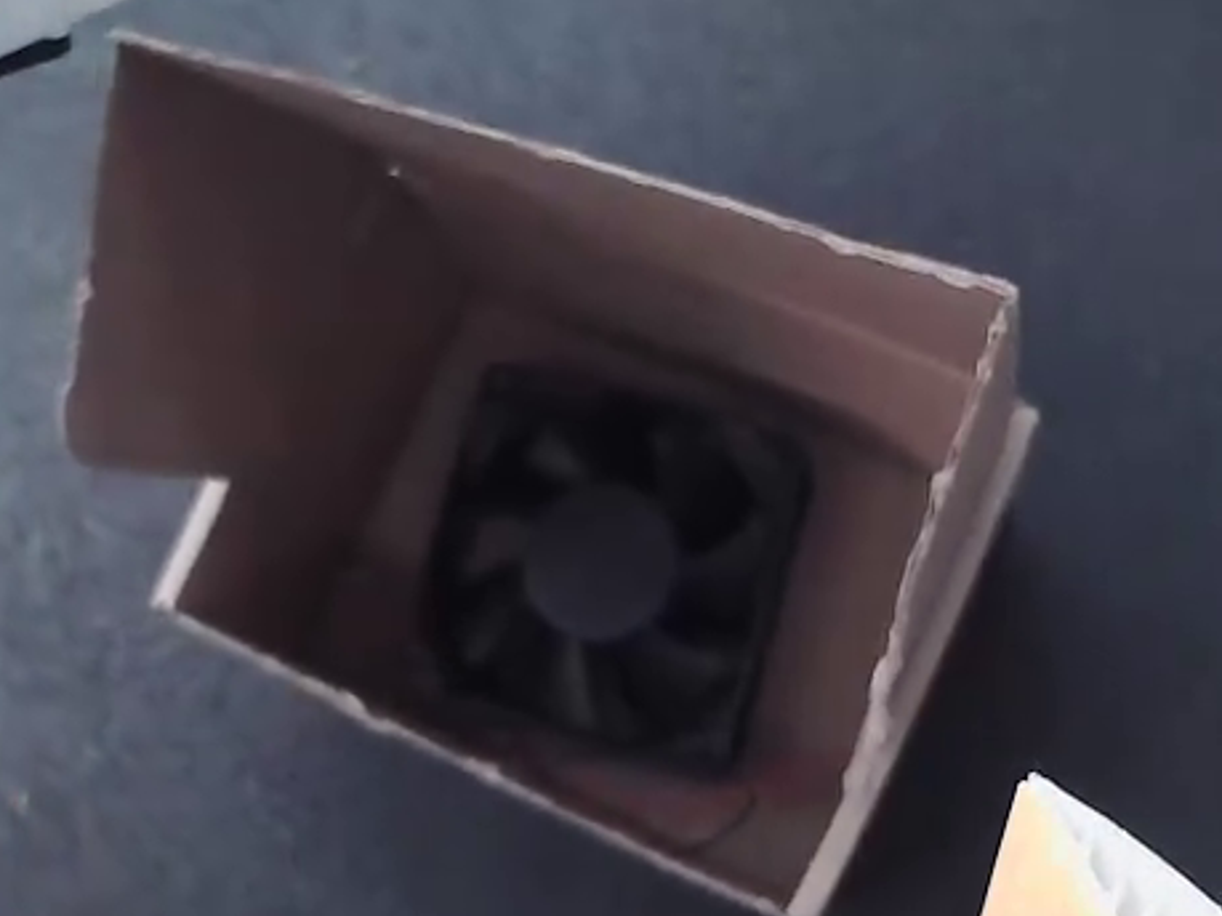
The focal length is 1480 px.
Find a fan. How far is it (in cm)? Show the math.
Location: (618, 573)
Edges: (440, 521), (777, 612)
Size in pixels = √((777 - 440)² + (612 - 521)²) = 349 px
True size ≈ 9.3 cm
Distance = focal length × true size / size in pixels = 1480 × 9.3 / 349 = 39.4 cm
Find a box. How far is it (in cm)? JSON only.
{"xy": [270, 272], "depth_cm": 32.7}
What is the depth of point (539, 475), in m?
0.399
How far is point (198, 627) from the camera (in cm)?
35.7
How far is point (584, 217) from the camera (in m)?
0.299
